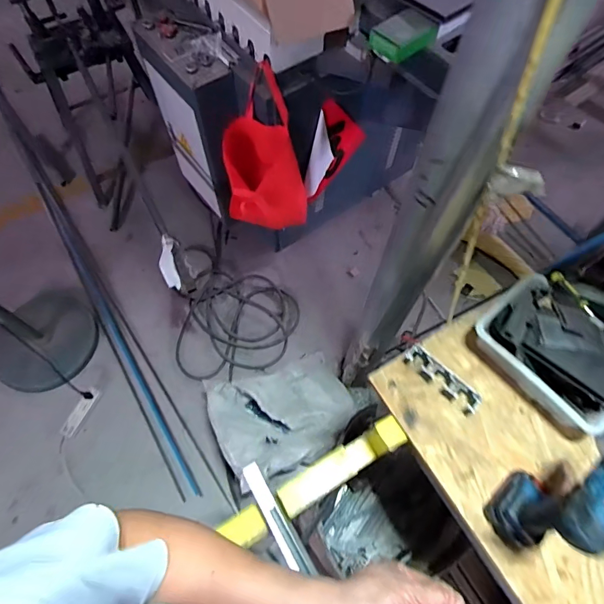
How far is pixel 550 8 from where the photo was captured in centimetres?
34.9

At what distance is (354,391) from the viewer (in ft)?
5.25

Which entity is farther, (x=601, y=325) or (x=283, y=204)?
(x=283, y=204)

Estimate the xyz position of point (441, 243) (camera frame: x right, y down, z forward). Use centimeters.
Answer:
(22.4, -9.4, 66.1)

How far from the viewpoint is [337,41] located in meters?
1.10

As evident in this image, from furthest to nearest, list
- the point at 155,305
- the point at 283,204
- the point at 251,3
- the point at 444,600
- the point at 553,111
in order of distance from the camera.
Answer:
the point at 553,111 > the point at 155,305 > the point at 283,204 > the point at 251,3 > the point at 444,600

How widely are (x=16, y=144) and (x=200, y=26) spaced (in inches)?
53.29

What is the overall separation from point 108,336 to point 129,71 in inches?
53.09

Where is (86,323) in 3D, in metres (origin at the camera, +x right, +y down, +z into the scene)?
(-0.918, 0.090, 1.744)

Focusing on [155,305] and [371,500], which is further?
[155,305]

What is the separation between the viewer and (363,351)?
1.13 meters

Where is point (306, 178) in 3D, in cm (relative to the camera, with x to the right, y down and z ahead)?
(1.5, -43.0, 142.2)

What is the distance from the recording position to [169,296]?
1.81 meters

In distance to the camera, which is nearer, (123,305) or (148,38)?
(148,38)

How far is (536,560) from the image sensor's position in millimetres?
585

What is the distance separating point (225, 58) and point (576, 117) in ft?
6.74

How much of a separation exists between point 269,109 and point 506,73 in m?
0.79

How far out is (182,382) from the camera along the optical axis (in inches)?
66.17

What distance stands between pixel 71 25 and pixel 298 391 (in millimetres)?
1685

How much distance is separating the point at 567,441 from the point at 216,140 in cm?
121.0

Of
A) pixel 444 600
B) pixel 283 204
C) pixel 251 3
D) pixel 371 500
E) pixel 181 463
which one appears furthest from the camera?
pixel 181 463

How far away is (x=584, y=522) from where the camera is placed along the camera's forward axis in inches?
16.71

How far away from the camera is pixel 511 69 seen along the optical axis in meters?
0.42
